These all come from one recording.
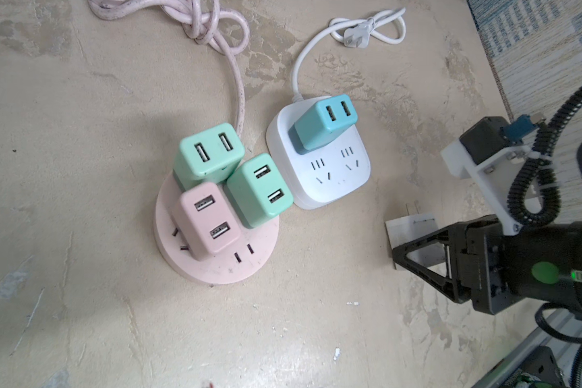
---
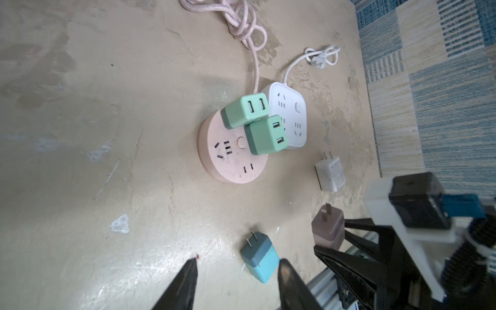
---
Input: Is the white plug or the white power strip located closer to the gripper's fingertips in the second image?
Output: The white power strip.
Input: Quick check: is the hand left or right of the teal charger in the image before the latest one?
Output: Left.
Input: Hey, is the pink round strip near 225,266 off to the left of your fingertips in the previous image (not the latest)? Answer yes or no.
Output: Yes.
